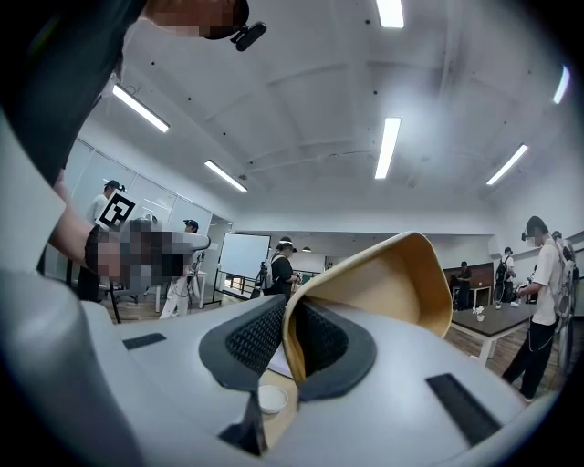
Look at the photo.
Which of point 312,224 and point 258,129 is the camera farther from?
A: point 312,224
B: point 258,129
A
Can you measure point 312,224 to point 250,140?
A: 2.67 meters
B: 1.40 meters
A
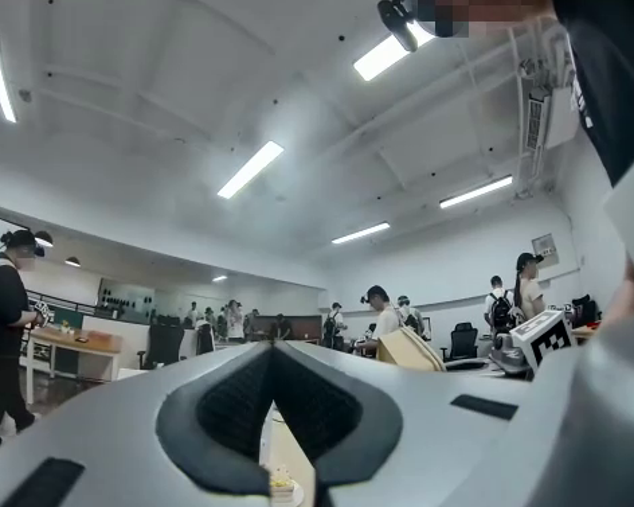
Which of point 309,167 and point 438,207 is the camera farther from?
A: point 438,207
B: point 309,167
A
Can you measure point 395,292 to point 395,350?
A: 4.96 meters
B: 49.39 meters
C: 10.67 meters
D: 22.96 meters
A
